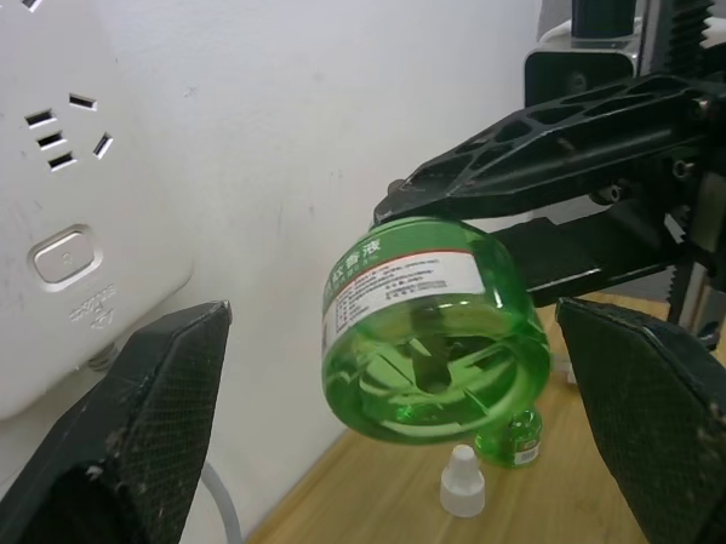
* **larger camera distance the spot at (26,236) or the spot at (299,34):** The spot at (299,34)
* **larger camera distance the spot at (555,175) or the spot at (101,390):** The spot at (555,175)
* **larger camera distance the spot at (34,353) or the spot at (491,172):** The spot at (34,353)
